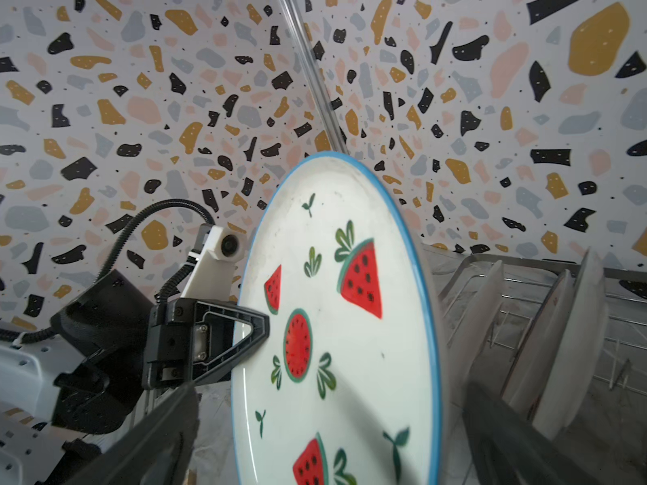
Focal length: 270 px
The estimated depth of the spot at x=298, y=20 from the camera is 69.7 cm.
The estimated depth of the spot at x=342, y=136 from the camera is 80.7 cm.
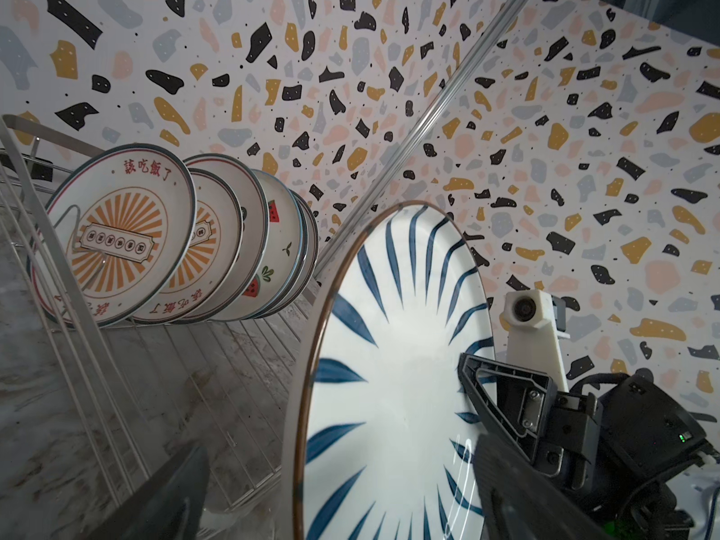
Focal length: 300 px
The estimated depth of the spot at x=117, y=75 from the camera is 41.7 cm.
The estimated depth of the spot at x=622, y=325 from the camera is 65.3 cm.
